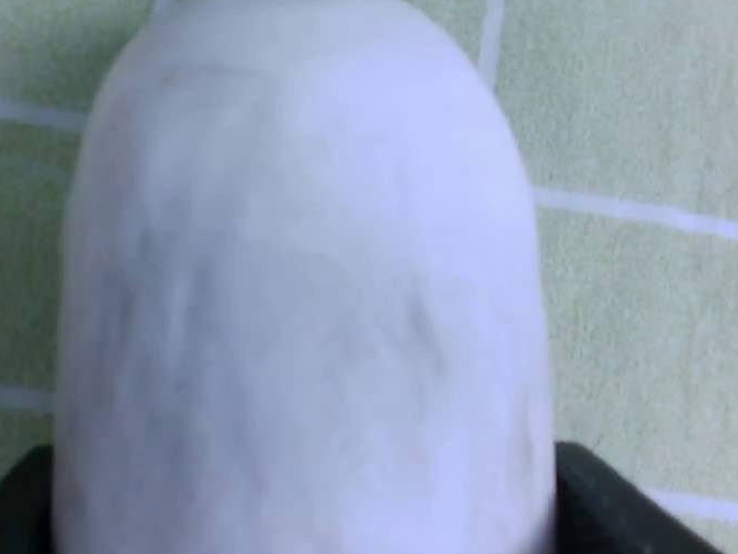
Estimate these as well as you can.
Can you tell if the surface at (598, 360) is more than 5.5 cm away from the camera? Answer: yes
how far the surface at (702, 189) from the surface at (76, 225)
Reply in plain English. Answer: roughly 8.8 cm
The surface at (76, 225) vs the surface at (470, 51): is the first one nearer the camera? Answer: yes
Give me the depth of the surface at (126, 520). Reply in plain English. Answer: Approximately 8.3 cm.
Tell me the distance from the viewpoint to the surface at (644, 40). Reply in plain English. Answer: Looks like 14.4 cm.
